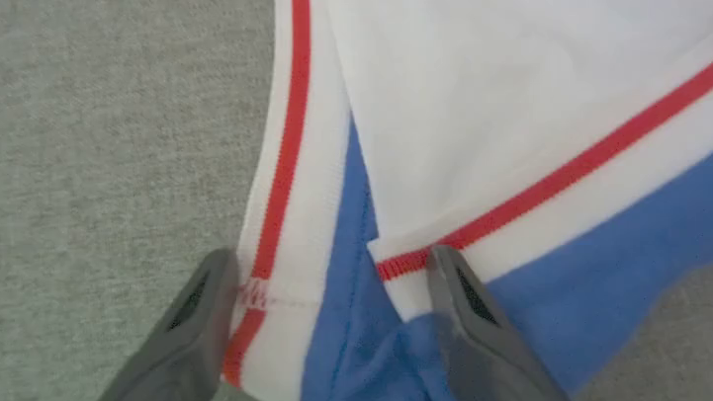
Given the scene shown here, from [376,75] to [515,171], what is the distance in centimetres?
4.0

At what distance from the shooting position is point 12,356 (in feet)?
0.32

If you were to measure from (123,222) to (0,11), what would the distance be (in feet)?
0.23

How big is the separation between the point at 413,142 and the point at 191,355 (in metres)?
0.07

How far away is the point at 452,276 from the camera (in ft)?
0.30

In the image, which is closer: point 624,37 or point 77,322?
point 77,322

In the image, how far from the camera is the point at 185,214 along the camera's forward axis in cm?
10.6

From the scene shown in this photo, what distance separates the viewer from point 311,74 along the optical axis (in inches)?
4.53

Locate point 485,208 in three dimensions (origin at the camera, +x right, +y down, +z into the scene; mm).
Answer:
(29, 2, 110)

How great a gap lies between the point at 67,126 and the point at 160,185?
0.03 m

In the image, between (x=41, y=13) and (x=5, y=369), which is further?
(x=41, y=13)

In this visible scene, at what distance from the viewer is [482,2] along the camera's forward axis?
0.400 ft

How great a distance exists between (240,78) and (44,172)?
0.05m

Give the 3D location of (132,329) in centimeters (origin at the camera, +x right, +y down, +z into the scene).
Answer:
(-4.6, 2.6, 10.0)

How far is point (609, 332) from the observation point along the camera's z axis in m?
0.10

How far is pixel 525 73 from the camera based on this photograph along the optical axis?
118 mm

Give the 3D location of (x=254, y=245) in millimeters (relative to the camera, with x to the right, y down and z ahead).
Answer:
(-22, 10, 105)

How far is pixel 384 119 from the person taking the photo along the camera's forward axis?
0.11m

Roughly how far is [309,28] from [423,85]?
3.2cm

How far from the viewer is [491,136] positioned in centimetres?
11.4

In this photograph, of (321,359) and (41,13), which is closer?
(321,359)
